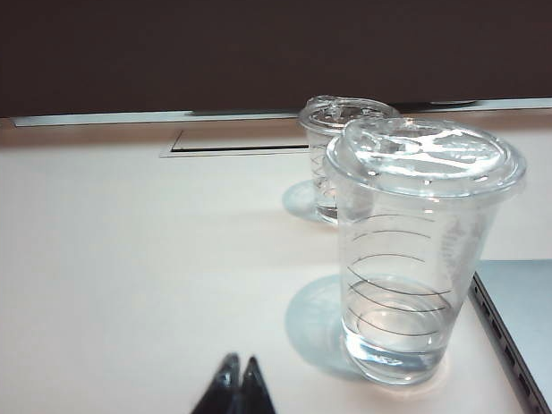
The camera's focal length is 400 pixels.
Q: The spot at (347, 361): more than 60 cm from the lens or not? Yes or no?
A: No.
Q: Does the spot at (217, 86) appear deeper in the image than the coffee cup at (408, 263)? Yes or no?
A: Yes.
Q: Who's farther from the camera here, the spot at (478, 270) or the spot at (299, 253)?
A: spot at (299, 253)
